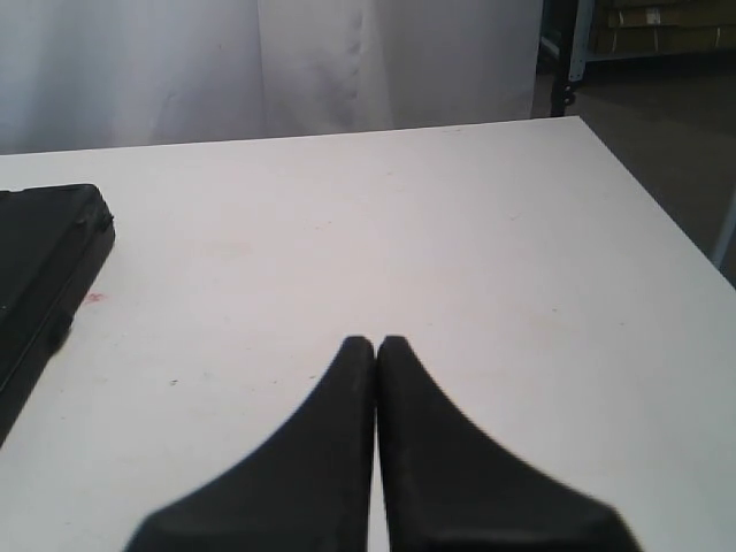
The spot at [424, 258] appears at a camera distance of 46 centimeters.
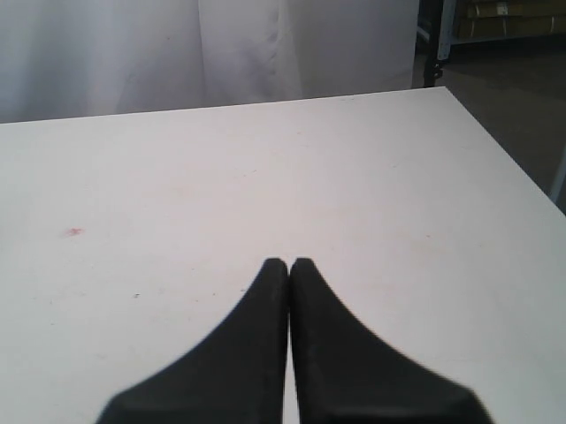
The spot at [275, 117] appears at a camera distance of 64 centimeters.
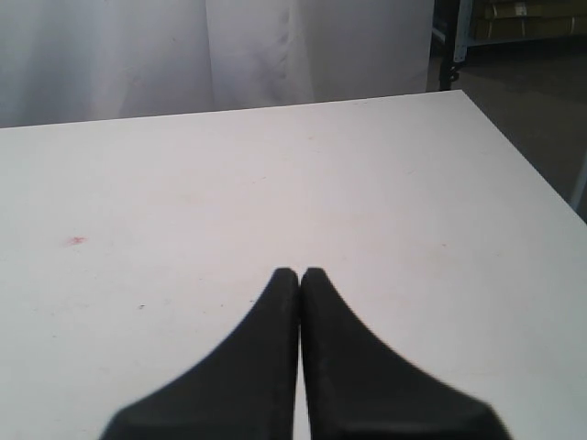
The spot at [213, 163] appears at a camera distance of 55 centimeters.
